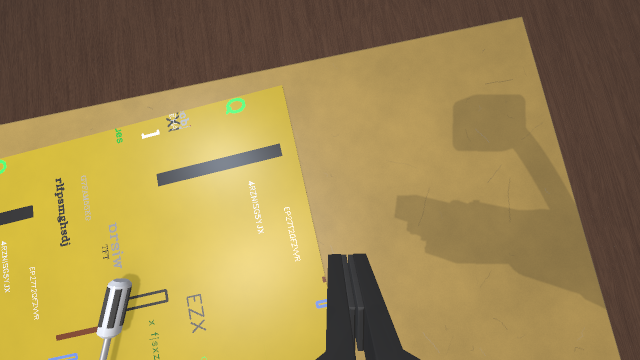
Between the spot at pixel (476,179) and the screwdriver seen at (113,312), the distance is thirty-three centimetres.
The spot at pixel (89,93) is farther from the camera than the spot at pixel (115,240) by one hundred five centimetres.
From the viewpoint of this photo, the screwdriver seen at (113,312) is twenty-four centimetres away.
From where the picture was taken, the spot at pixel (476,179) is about twenty-four centimetres away.
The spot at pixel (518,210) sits twenty-three centimetres from the camera.
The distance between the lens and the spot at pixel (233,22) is one hundred twenty-nine centimetres.
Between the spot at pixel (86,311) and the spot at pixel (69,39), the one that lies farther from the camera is the spot at pixel (69,39).
